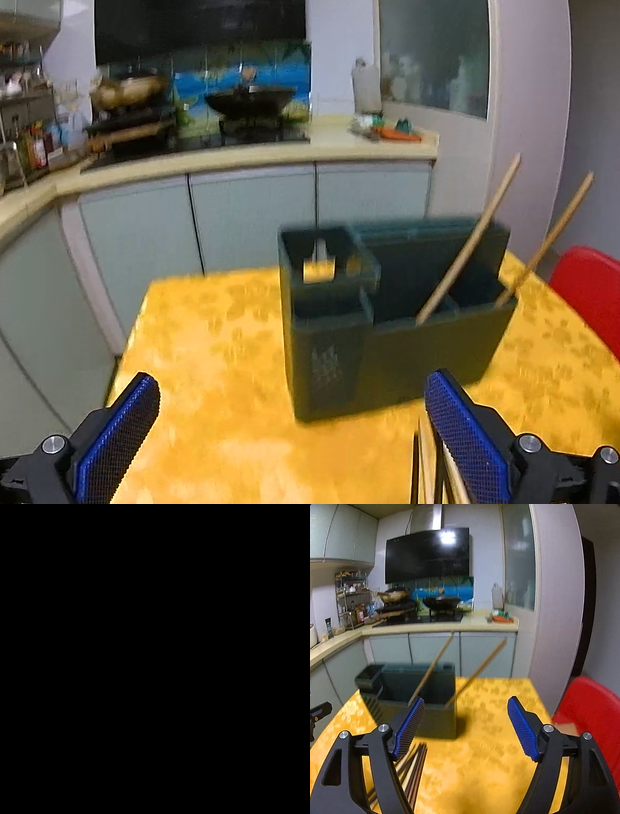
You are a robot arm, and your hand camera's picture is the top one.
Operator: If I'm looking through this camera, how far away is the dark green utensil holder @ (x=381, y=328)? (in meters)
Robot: 0.230 m
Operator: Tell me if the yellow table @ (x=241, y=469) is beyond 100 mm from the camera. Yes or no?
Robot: yes
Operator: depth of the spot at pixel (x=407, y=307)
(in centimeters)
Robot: 28.1 cm
